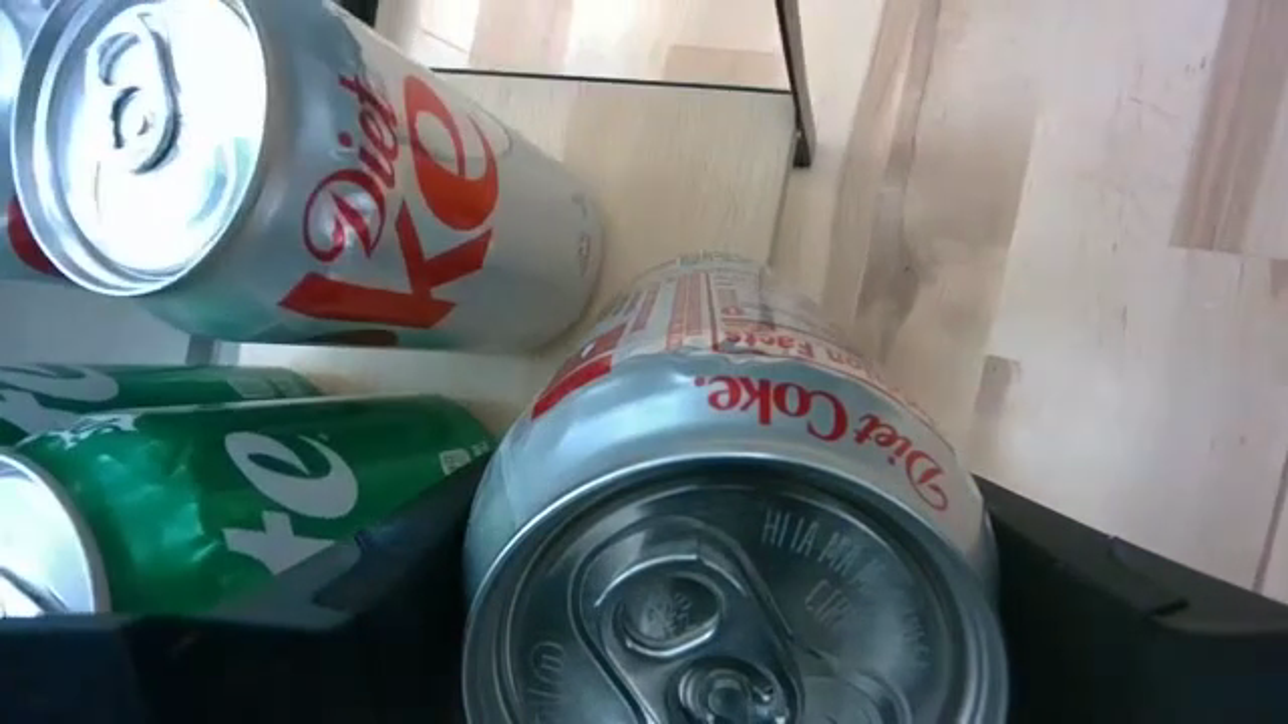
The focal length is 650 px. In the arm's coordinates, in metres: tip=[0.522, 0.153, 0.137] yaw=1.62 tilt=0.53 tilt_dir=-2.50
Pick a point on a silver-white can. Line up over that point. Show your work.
Silver-white can: pixel (731, 564)
Going straight down, the gripper lands at: (710, 481)
Error right in the image ≈ 0.012 m
Error up in the image ≈ -0.005 m
Image right, in the arm's axes = (cos(yaw), sin(yaw)) = (cos(1.62), sin(1.62)) = (-0.049, 0.999)
Image up, in the arm's axes = (-sin(yaw), cos(yaw)) = (-0.999, -0.049)
Move = error right × image right + error up × image up = 0.012 × (-0.049, 0.999) + (-0.005) × (-0.999, -0.049) = (0.004, 0.012) m
Goal = tip + move = (0.522, 0.153) + (0.004, 0.012) = (0.526, 0.165) m
Distance to move = √(0.004² + 0.012²) = 0.013 m
Lined up before the move (within 0.02 m)? 0.013 < 0.02, so yes
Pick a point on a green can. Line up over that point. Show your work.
Green can: pixel (172, 501)
Going straight down, the gripper lands at: (710, 481)
Error right in the image ≈ -0.089 m
Error up in the image ≈ -0.005 m
Image right, in the arm's axes = (cos(yaw), sin(yaw)) = (cos(1.62), sin(1.62)) = (-0.049, 0.999)
Image up, in the arm's axes = (-sin(yaw), cos(yaw)) = (-0.999, -0.049)
Move = error right × image right + error up × image up = -0.089 × (-0.049, 0.999) + (-0.005) × (-0.999, -0.049) = (0.009, -0.089) m
Goal = tip + move = (0.522, 0.153) + (0.009, -0.089) = (0.531, 0.064) m
Distance to move = √(0.009² + (-0.089)²) = 0.089 m
Lined up before the move (within 0.02 m)? 0.089 ≥ 0.02, so no
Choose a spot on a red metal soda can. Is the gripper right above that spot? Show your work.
Red metal soda can: pixel (25, 262)
Going straight down, the gripper lands at: (710, 481)
Error right in the image ≈ -0.138 m
Error up in the image ≈ 0.042 m
Image right, in the arm's axes = (cos(yaw), sin(yaw)) = (cos(1.62), sin(1.62)) = (-0.049, 0.999)
Image up, in the arm's axes = (-sin(yaw), cos(yaw)) = (-0.999, -0.049)
Move = error right × image right + error up × image up = -0.138 × (-0.049, 0.999) + 0.042 × (-0.999, -0.049) = (-0.035, -0.140) m
Goal = tip + move = (0.522, 0.153) + (-0.035, -0.140) = (0.487, 0.013) m
Distance to move = √((-0.035)² + (-0.140)²) = 0.144 m
Lined up (within 0.02 m)? 0.144 ≥ 0.02, so no
